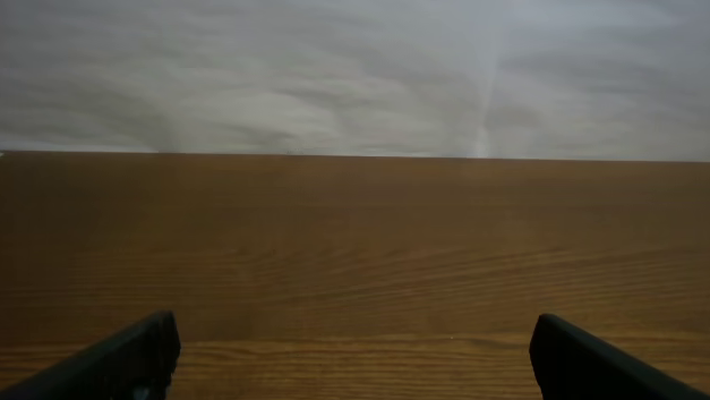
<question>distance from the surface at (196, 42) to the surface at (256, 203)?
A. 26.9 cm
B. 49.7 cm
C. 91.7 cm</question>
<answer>A</answer>
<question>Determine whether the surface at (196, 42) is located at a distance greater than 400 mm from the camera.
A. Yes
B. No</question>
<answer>A</answer>
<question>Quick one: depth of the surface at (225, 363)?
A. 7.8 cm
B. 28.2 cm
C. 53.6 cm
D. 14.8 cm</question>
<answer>B</answer>
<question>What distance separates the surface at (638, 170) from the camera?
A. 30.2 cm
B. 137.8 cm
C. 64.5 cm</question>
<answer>C</answer>
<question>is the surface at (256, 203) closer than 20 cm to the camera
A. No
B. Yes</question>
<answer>A</answer>
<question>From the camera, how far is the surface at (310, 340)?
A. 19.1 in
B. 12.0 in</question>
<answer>B</answer>
